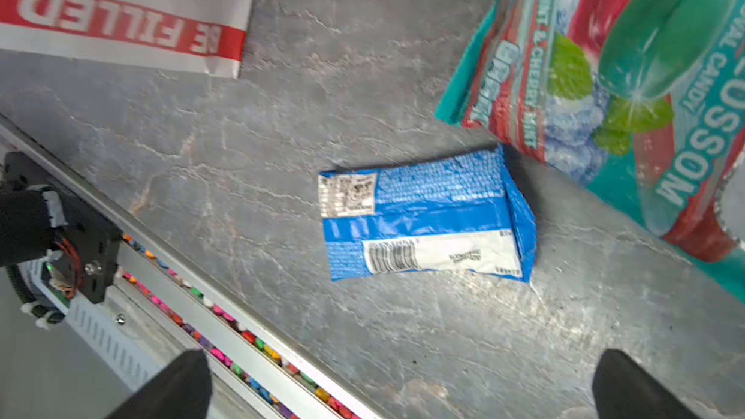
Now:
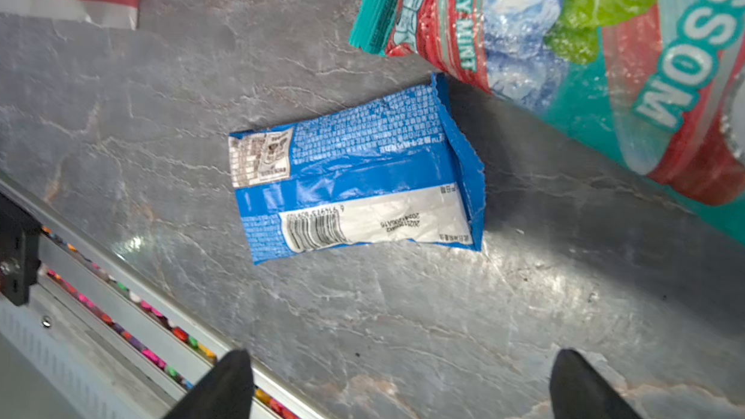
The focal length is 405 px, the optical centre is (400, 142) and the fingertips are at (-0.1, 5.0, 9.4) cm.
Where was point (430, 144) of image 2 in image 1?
[493, 197]
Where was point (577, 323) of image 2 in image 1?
[602, 344]
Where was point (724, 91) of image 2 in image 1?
[716, 185]
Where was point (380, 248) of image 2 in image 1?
[441, 275]
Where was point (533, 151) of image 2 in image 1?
[572, 208]
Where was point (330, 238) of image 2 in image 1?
[405, 264]
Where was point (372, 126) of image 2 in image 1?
[446, 179]
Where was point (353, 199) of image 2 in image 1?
[427, 235]
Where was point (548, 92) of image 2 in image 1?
[591, 170]
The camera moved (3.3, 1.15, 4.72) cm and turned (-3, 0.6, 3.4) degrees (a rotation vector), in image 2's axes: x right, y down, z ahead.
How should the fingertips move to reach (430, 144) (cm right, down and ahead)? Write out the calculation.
Match in image 1: (493, 197)
Lens distortion: small
Without the rotation = (493, 197) rotated by (3, -0.6, -3.4) degrees = (491, 170)
Parallax in x = 491 - 430 = 61 px
Pixels from centre = 491 - 400 = 91 px
Depth = (focal length × move right - pixels from centre × move ahead) / parallax = (405 × 3.3 - 91 × 4.72) / 61 = (1336.5 - 429.52) / 61 = 906.98 / 61 = 14.9 cm
Right of the camera = (x - centre x) × depth / focal length = (430 - 400) × 14.9 / 405 = 1.1 cm
Down from the camera = (y - centre y) × depth / focal length = (144 - 142) × 14.9 / 405 = 0.1 cm
From the fingertips = (right, down, depth) - fingertips = (1.1, 0.1, 14.9) - (-0.1, 5.0, 9.4) = (1.2, -4.9, 5.5) cm
If I closed now, would that point be between the fingertips? no
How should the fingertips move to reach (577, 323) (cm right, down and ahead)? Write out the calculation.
Match in image 1: (602, 344)
Lens distortion: small
Without the rotation = (602, 344) rotated by (3, -0.6, -3.4) degrees = (603, 305)
Parallax in x = 603 - 577 = 26 px
Pixels from centre = 603 - 400 = 203 px
Depth = (focal length × move right - pixels from centre × move ahead) / parallax = (405 × 3.3 - 203 × 4.72) / 26 = (1336.5 - 958.16) / 26 = 378.34 / 26 = 14.6 cm
Right of the camera ≈ 6.4 cm
Down from the camera ≈ 6.2 cm
From the fingertips = (right, down, depth) - fingertips = (6.4, 6.2, 14.6) - (-0.1, 5.0, 9.4) = (6.5, 1.2, 5.2) cm
If I closed now, would that point be between the fingertips? no
